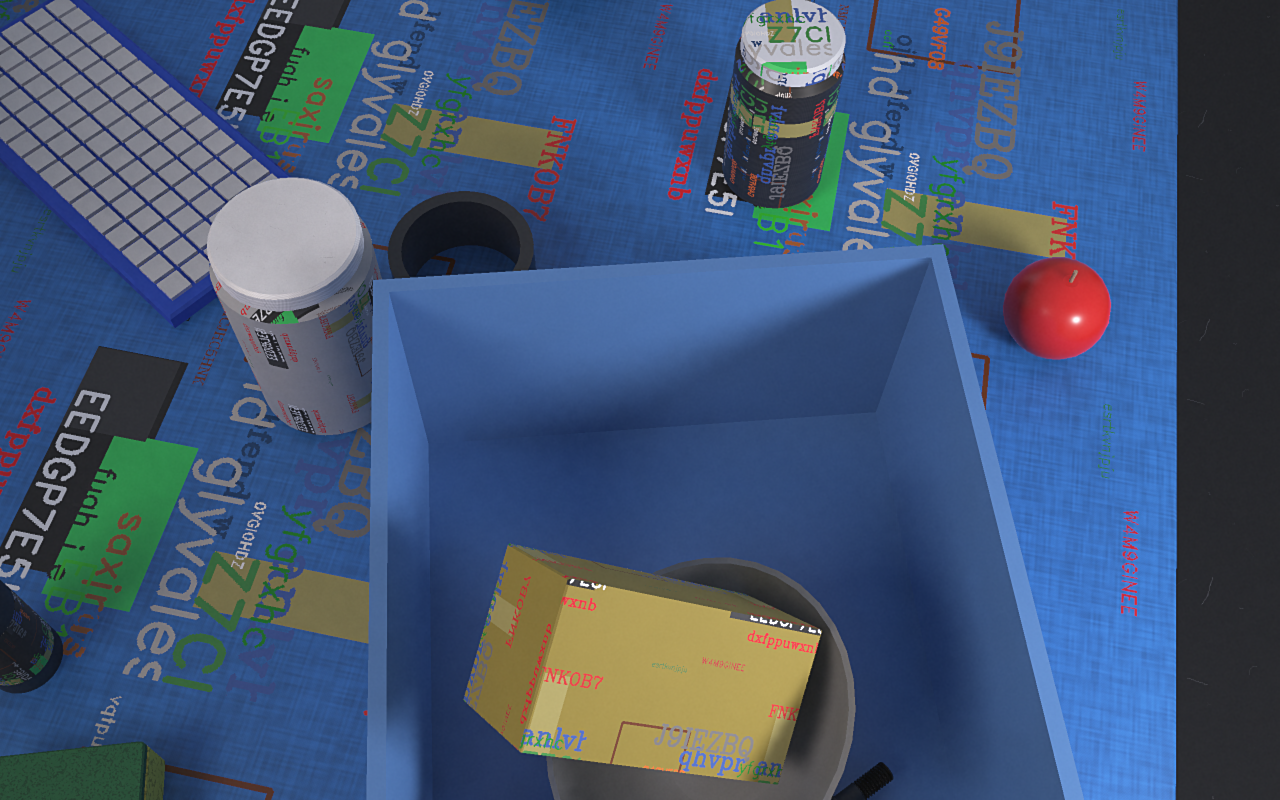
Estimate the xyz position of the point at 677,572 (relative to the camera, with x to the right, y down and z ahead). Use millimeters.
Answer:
(19, 85, 647)

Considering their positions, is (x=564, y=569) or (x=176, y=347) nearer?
(x=564, y=569)

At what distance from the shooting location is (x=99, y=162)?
90.5cm

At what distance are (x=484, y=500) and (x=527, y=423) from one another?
2.12 inches

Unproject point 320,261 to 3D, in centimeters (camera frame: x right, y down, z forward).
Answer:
(-17.2, -7.4, 70.1)

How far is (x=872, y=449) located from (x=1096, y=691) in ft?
0.631

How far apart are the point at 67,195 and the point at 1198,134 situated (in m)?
1.492

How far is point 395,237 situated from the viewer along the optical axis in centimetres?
83.9

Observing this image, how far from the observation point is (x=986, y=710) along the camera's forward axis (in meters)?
0.648

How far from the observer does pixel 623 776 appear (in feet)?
2.098

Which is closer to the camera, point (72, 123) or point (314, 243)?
point (314, 243)

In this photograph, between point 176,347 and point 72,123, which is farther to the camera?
point 72,123

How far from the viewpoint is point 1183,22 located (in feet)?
6.257

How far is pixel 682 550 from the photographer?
2.571 ft

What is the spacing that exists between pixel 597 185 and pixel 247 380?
10.85 inches

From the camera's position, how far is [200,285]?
85.9 centimetres

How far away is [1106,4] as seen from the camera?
102.3 centimetres

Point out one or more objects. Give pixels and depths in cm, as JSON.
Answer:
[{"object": "jar", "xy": [783, 102], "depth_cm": 81.8}, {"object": "bolt", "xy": [866, 784], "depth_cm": 70.2}]
